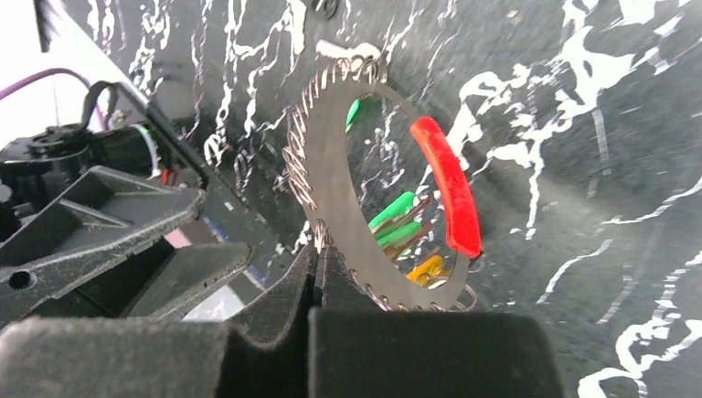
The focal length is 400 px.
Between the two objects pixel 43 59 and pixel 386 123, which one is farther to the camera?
pixel 43 59

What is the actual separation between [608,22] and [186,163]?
38.5 centimetres

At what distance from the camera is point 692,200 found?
16.9cm

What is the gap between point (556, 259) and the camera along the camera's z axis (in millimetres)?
211

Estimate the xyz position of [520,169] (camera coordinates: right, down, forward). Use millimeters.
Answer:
(88, -15, 209)

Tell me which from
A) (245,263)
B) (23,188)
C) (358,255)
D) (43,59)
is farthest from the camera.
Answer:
(43,59)

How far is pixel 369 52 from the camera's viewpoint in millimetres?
244

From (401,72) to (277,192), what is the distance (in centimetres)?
15.8

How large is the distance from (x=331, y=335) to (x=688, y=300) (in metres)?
0.21

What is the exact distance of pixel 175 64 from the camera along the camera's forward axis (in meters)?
0.39

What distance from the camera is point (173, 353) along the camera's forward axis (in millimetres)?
31

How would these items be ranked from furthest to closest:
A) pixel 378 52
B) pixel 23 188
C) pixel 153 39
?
pixel 153 39 > pixel 23 188 > pixel 378 52

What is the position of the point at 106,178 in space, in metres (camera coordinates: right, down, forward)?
(-0.125, -0.010, 0.198)

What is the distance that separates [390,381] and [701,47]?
0.19 meters

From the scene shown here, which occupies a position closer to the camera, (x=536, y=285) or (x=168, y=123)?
(x=536, y=285)

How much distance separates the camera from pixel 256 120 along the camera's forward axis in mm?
332

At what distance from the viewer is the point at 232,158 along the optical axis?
0.37 metres

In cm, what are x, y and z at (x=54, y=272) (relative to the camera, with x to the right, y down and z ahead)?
(-12.4, 3.0, 15.9)

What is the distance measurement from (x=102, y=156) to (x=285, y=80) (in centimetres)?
23.3

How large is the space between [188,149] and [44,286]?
280 mm

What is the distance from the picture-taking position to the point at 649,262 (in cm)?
18.5

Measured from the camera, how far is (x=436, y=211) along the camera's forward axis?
0.25 meters

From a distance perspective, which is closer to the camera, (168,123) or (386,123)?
(386,123)
